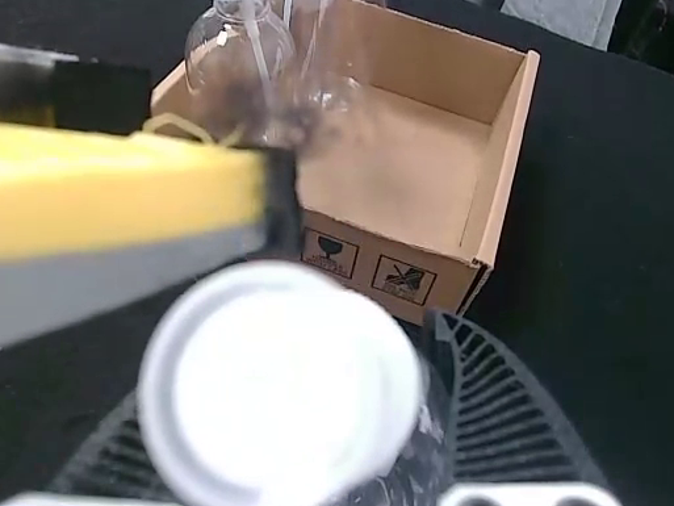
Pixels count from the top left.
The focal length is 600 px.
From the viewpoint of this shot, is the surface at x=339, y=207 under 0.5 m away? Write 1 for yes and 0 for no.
1
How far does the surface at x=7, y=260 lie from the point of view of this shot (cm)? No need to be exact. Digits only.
6
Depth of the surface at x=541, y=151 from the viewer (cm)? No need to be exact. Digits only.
33
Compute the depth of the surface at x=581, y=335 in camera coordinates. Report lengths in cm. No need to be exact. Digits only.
27
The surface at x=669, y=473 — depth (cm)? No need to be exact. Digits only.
23
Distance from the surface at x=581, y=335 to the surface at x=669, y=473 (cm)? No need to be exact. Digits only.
6
